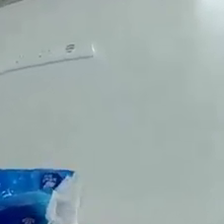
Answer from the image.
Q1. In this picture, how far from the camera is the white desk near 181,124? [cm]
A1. The depth is 19 cm.

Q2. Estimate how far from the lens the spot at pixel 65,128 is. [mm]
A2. I'd say 201 mm.

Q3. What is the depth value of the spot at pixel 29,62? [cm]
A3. 31 cm, roughly.

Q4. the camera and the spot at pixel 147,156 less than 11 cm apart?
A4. no

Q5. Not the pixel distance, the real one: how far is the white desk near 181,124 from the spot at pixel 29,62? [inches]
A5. Close to 10 in.

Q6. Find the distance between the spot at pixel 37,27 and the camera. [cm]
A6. About 43 cm from the camera.

